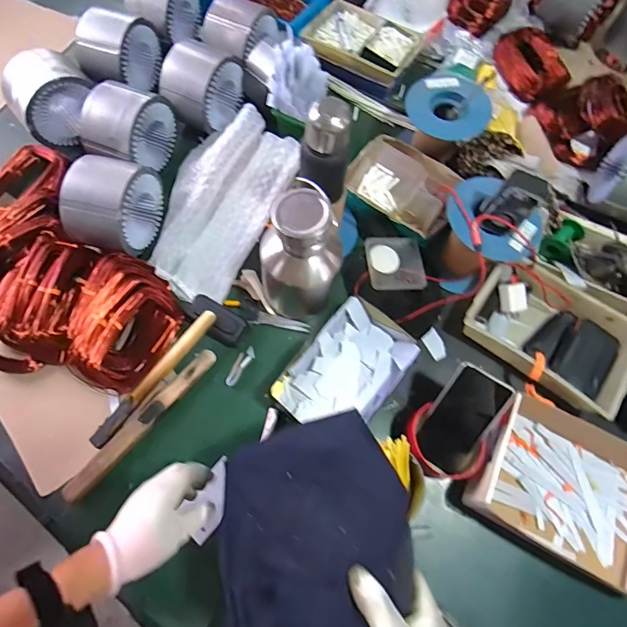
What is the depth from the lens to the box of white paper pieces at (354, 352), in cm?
64.9
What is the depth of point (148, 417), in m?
0.61
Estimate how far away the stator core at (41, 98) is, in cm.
82.0
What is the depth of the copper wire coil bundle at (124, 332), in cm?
66.0
